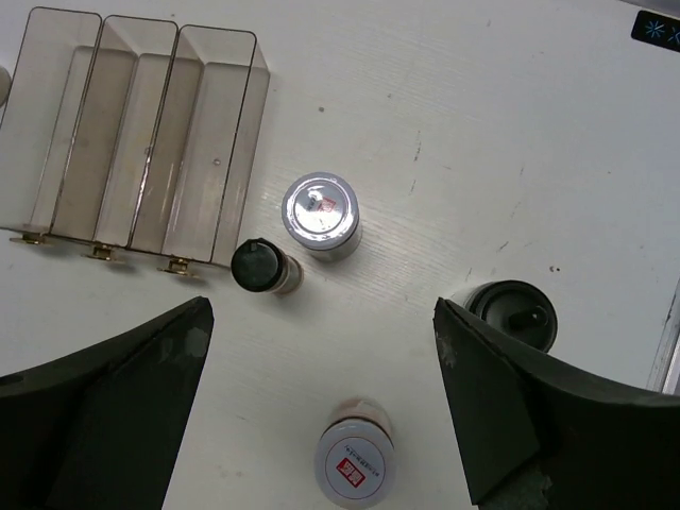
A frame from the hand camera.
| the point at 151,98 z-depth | 46 cm |
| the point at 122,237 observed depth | 44 cm |
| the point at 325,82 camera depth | 44 cm |
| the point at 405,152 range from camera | 43 cm |
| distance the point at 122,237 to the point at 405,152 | 31 cm |
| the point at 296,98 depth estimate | 45 cm |
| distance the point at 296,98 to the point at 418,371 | 31 cm |
